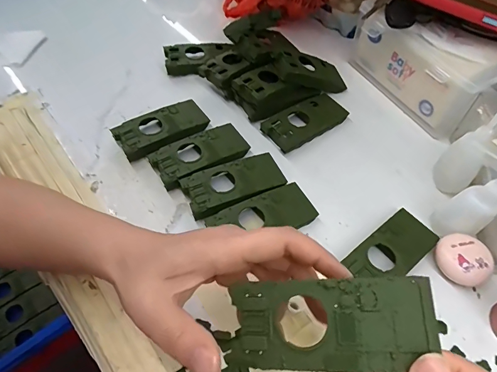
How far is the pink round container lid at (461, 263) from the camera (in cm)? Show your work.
Edges: (435, 260), (493, 260)
Actual size ≈ 5.4 cm
Size in the image = 493 - 435 = 58 px
Focal length ≈ 350 px
Distance from the camera = focal length * actual size / size in the image = 350 * 5.4 / 58 = 32.6 cm
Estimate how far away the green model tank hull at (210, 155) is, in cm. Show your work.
Edges: (159, 174), (241, 136)
Actual size ≈ 9.9 cm
Size in the image = sqrt((241 - 159)^2 + (174 - 136)^2) = 90 px
Distance from the camera = focal length * actual size / size in the image = 350 * 9.9 / 90 = 38.5 cm
